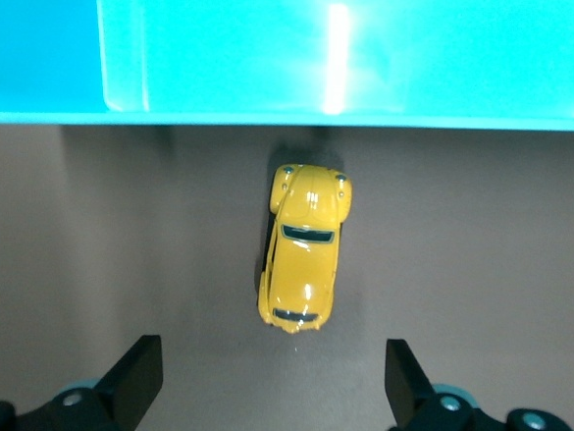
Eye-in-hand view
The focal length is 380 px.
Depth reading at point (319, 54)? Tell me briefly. Roughly 229 millimetres from the viewpoint.
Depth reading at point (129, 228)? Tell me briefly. Roughly 251 millimetres from the viewpoint.
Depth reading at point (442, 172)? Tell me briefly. Roughly 243 millimetres from the viewpoint.
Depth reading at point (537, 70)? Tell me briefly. Roughly 229 millimetres from the viewpoint.
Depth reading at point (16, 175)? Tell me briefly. Roughly 244 millimetres from the viewpoint.
